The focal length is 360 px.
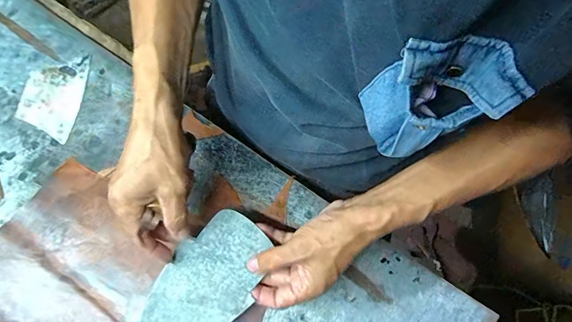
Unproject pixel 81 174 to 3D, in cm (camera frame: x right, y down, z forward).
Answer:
(-24.2, 1.7, 44.6)

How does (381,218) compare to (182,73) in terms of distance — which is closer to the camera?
(381,218)

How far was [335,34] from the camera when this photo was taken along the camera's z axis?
252 mm

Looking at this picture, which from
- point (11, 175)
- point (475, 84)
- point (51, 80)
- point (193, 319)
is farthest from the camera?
point (51, 80)

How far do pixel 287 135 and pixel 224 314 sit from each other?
185 mm

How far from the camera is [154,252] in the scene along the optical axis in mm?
356

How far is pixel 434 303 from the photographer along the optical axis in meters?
0.38

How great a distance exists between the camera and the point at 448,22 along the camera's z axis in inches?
7.32

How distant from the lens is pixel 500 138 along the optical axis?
1.010 feet

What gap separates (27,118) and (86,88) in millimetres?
77

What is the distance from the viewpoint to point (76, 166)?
1.476 ft

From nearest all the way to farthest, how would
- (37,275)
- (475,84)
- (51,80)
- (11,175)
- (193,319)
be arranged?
(475,84), (193,319), (37,275), (11,175), (51,80)

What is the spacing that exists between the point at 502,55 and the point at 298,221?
279mm

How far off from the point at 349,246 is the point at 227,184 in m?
0.18

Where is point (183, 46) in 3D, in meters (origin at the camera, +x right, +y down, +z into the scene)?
(-0.097, -0.109, 0.359)

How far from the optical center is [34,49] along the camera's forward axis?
0.51 meters

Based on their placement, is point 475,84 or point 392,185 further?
point 392,185

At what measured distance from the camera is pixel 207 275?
1.188ft

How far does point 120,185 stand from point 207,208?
12.3 cm

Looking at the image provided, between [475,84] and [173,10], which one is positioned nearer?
[475,84]

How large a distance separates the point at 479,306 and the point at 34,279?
478mm

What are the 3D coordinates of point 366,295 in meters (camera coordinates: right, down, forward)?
(0.090, 0.148, 0.388)

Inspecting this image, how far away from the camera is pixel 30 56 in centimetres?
50.8
